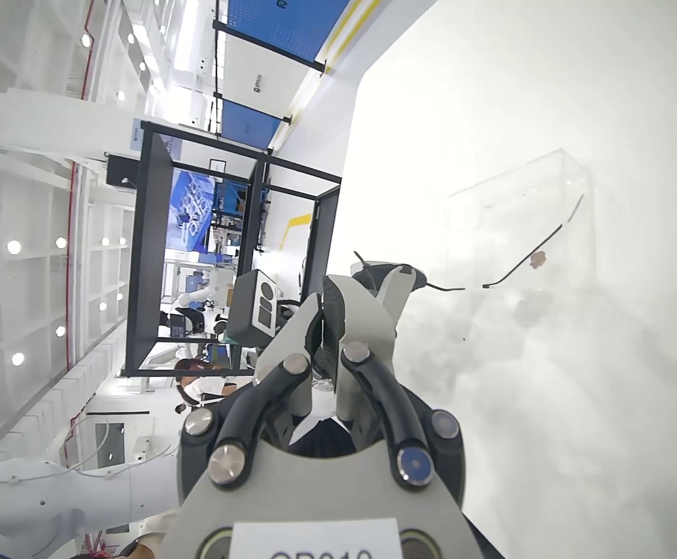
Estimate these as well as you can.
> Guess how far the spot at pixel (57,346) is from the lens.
3.28 m
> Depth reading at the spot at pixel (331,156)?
2.34 m
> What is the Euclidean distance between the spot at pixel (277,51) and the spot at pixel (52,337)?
4.53 m
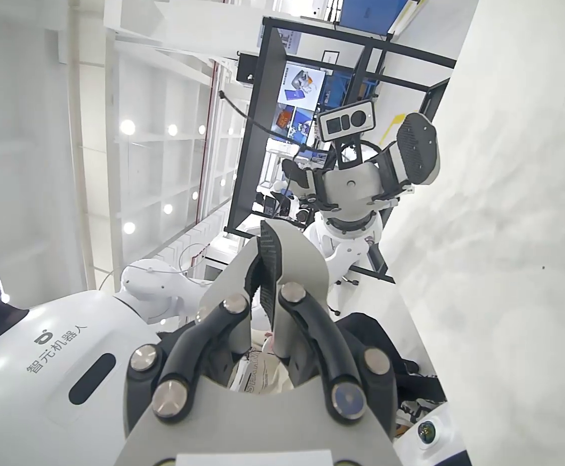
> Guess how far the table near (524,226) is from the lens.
0.22 m
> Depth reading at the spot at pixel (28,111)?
2.04 m
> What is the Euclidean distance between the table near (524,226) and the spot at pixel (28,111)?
3.48 m
